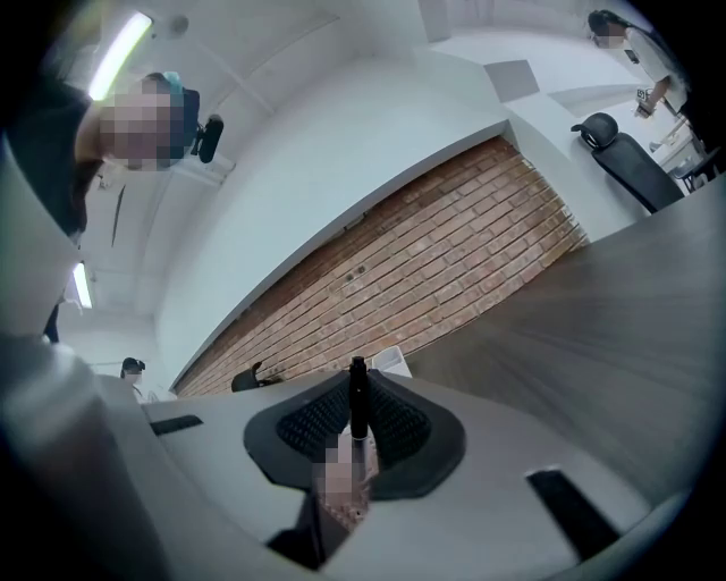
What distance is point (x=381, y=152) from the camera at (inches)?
27.5 in.
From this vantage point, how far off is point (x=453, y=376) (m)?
0.319 m.
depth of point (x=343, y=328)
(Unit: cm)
83.5 cm.
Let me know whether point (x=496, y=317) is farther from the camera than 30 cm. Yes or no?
Yes.
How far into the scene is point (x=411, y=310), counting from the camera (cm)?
72.7 cm.
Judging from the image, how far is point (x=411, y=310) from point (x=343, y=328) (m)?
0.344 m.
